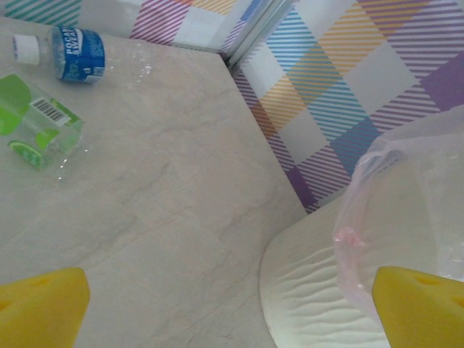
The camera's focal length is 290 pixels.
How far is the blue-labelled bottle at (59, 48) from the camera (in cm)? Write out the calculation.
Physical size: about 5.8 cm
Endpoints: (57, 76), (61, 27)
Apparent size = sqrt((61 - 57)^2 + (76 - 27)^2) = 49 px
Depth = focal length * physical size / apparent size = 290 * 5.8 / 49 = 34.3 cm
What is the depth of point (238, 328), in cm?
34.3
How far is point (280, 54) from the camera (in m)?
0.60
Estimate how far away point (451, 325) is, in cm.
6.3
